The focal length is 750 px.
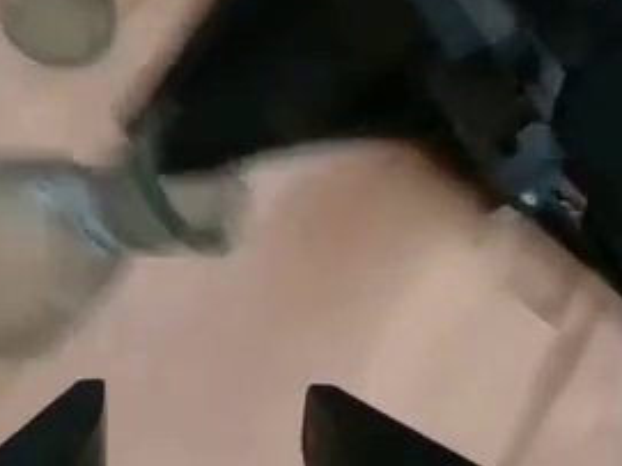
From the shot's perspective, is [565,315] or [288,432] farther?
[565,315]

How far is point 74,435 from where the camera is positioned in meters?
0.081

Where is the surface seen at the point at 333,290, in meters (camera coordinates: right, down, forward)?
(0.011, 0.033, 0.435)

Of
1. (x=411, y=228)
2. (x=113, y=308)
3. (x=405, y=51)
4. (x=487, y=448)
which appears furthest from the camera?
(x=411, y=228)

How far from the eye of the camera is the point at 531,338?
0.490 m

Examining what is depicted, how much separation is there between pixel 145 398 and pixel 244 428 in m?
0.054

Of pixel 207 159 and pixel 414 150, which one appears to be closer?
pixel 207 159

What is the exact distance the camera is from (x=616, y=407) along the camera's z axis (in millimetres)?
500

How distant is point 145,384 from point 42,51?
7.62 inches

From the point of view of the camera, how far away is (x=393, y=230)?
1.556ft

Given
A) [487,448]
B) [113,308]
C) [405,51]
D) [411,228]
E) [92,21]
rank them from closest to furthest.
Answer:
[405,51], [113,308], [92,21], [487,448], [411,228]

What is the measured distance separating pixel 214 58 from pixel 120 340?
0.229m

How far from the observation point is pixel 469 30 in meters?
0.146

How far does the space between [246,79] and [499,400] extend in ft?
1.129

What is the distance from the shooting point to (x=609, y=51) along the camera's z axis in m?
0.144

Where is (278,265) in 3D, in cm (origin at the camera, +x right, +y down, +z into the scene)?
(-1.9, 1.8, 42.5)

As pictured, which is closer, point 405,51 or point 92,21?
point 405,51

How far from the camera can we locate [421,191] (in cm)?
49.7

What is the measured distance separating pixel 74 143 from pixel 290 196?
0.129 metres

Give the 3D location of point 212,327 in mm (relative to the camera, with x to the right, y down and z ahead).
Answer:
(-52, 49, 389)

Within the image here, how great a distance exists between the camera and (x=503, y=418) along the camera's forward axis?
1.495 ft

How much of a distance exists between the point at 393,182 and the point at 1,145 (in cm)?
24.0

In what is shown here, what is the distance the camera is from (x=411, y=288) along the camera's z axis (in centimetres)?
46.3
